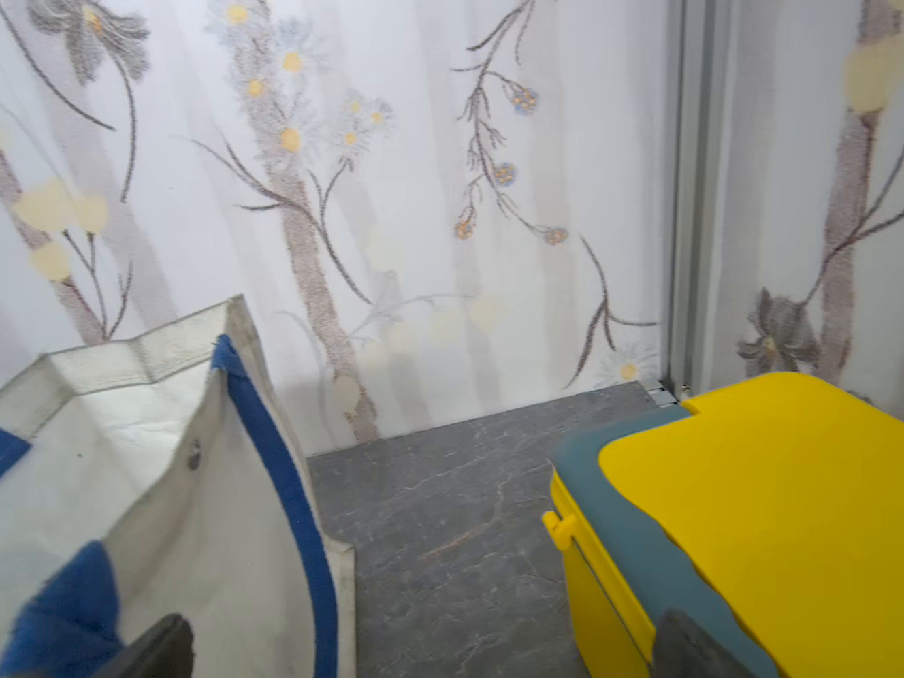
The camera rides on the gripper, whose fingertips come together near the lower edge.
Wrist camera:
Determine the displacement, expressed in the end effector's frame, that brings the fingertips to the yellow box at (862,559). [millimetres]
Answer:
159 right; 39 down; 60 forward
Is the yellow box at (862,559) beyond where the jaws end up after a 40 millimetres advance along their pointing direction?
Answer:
Yes.
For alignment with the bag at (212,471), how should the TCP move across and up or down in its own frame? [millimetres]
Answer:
93 left; 37 down
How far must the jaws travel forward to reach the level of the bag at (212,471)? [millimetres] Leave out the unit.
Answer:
104
